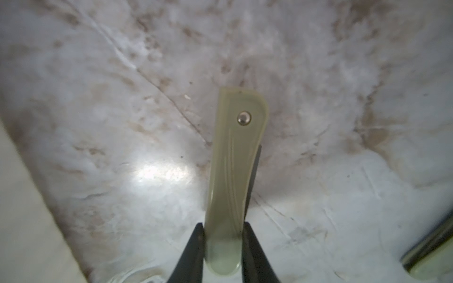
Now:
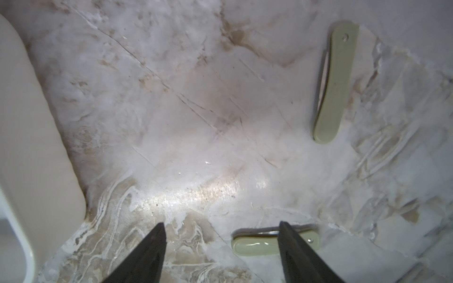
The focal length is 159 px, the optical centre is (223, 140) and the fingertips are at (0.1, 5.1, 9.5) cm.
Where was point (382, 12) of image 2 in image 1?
out of view
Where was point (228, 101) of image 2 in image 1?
[320, 212]
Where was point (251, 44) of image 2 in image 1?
[389, 152]
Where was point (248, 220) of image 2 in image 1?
out of view
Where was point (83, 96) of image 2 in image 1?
[95, 168]
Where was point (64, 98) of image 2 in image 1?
[60, 166]
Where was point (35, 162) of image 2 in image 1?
out of view
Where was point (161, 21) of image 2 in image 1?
[263, 85]
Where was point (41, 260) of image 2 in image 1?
out of view
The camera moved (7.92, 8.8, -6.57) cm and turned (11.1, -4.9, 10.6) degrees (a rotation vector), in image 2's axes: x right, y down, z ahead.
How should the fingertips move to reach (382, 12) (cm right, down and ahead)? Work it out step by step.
Match in image 1: out of view, so can't triangulate
Depth by eye ≈ 14.1 cm
Right of the camera ≈ 14.2 cm
Down from the camera ≈ -10.6 cm
Offset = (right, down, depth) - fingertips = (14.2, -10.6, 14.1) - (0.1, 5.1, 9.5) = (14.1, -15.7, 4.6) cm
Would closing now pinch that exact spot? no
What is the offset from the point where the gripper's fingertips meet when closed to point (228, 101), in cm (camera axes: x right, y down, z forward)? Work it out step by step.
Match in image 1: (320, 212)
Lens distortion: small
Without the rotation = (320, 212) rotated by (-11.1, 4.9, -10.6) degrees = (369, 235)
Shift in x = 369 - 228 = 141 px
Pixels from centre = 369 - 223 = 146 px
Depth = (focal length × move right - pixels from centre × move ahead) / shift = (159 × 7.92 - 146 × (-6.57)) / 141 = (1259.28 - (-959.22)) / 141 = 2218.5 / 141 = 15.7 cm
Right of the camera ≈ 0.5 cm
Down from the camera ≈ -3.7 cm
Offset = (right, down, depth) - fingertips = (0.5, -3.7, 15.7) - (0.1, 5.1, 9.5) = (0.4, -8.8, 6.2) cm
Would closing now pinch that exact spot? no
